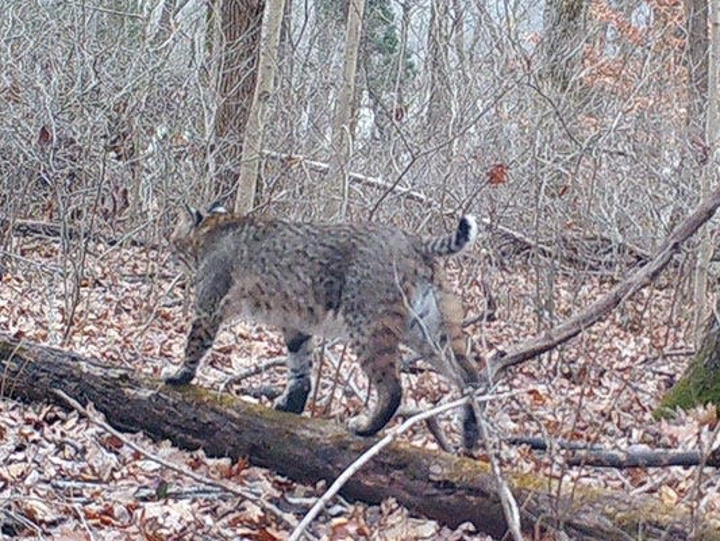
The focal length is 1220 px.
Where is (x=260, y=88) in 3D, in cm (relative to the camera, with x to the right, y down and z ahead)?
(-90, -164, 1112)

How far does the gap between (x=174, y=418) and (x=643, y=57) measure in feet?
42.8

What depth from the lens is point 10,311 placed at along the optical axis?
386 inches

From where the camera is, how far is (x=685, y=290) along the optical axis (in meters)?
11.8

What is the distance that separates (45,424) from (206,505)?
1.40 m

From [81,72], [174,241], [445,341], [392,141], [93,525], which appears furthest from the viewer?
[392,141]

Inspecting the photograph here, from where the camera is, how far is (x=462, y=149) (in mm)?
13106

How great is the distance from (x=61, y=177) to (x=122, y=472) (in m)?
5.14

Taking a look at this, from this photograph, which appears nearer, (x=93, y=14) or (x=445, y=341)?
(x=445, y=341)

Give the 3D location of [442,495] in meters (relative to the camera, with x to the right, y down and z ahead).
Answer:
(0.38, 1.03, 5.57)

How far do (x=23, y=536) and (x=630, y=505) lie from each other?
2.60 metres

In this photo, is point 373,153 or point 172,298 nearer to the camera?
point 172,298

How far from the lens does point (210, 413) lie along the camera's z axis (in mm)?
6507

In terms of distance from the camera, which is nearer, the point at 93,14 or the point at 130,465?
the point at 130,465

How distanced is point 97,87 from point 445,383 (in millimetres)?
4614

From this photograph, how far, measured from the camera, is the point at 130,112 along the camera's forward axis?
10.7 meters

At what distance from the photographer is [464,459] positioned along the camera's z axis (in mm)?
5681

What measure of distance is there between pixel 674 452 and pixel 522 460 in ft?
2.68

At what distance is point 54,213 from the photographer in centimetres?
1356

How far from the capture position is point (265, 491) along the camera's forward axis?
603 centimetres

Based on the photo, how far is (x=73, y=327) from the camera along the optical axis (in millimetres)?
9314

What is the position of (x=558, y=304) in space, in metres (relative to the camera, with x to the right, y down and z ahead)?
(1.96, 0.34, 12.02)

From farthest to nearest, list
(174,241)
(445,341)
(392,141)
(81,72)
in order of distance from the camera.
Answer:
(392,141)
(81,72)
(174,241)
(445,341)
